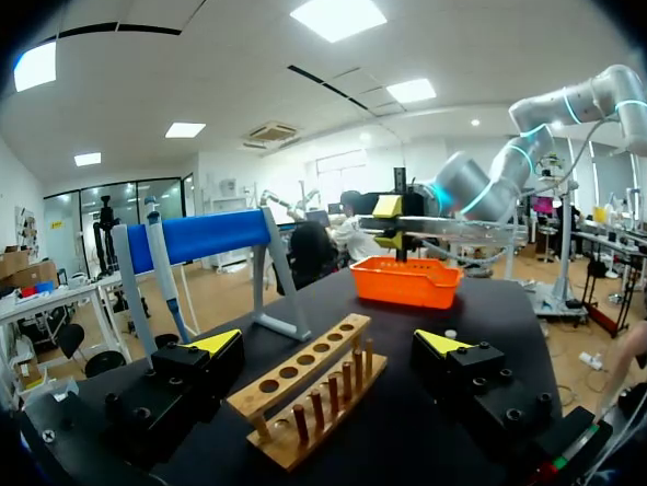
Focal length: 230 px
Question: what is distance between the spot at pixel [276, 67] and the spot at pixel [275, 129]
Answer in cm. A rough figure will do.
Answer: About 198cm.

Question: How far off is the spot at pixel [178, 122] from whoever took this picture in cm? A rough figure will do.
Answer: About 268cm.

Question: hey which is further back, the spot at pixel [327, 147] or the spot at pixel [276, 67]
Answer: The spot at pixel [327, 147].

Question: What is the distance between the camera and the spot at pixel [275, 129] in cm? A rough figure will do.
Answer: About 388cm.

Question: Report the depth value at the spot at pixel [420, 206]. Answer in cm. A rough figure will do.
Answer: About 32cm.

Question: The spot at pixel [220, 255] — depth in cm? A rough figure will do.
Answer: About 439cm.

